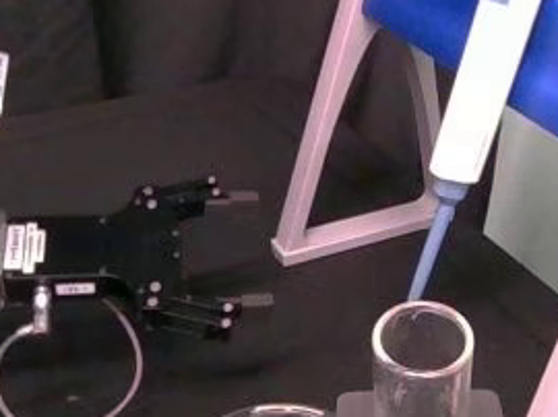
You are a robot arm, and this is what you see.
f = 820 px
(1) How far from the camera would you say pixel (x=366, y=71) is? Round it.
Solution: It's 38 in away.
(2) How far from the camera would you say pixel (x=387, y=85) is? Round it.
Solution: It's 39 in away.
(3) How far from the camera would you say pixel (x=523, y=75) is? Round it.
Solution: It's 17 in away.
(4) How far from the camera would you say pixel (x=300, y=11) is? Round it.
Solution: It's 37 in away.
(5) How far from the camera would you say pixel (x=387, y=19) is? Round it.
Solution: It's 21 in away.
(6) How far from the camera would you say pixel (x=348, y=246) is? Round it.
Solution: It's 27 in away.
